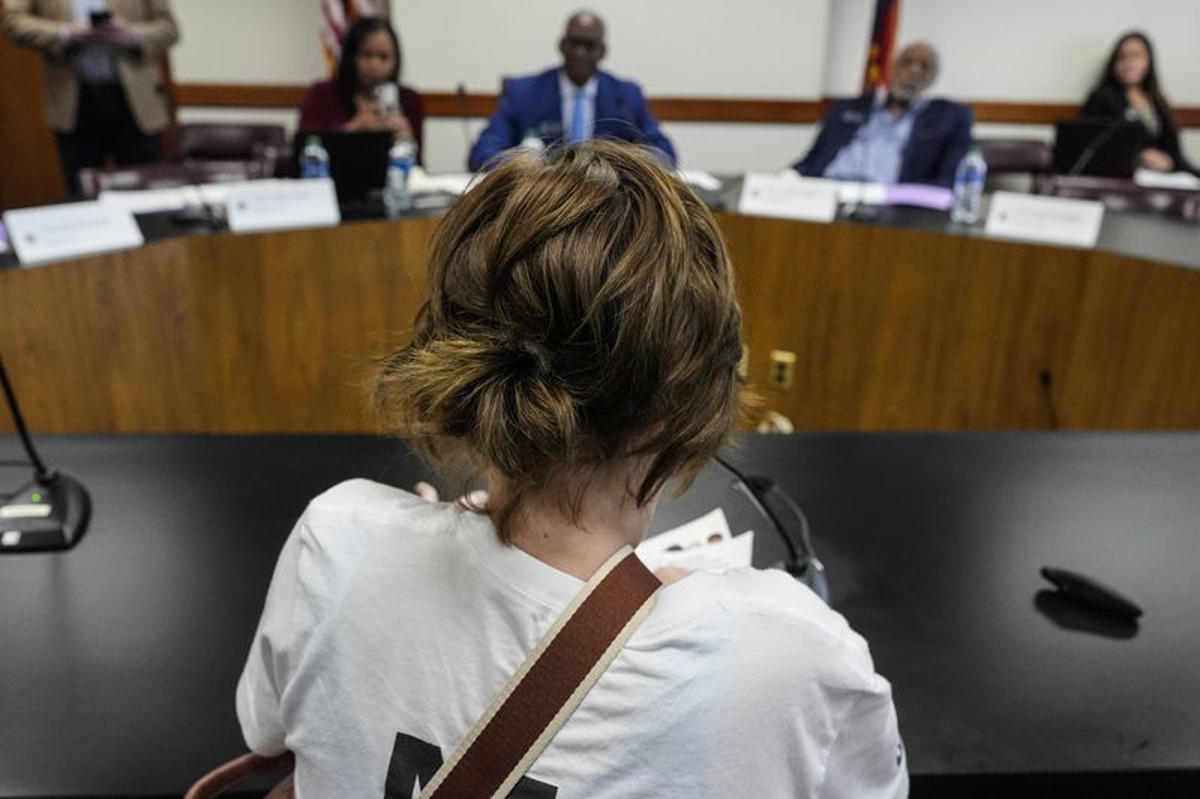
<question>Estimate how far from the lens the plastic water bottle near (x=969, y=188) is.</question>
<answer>It's roughly 12 feet from the lens.</answer>
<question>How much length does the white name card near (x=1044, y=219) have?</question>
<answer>Maybe 1 foot.</answer>
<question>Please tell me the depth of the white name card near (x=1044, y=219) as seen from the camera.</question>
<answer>11 feet or so.</answer>
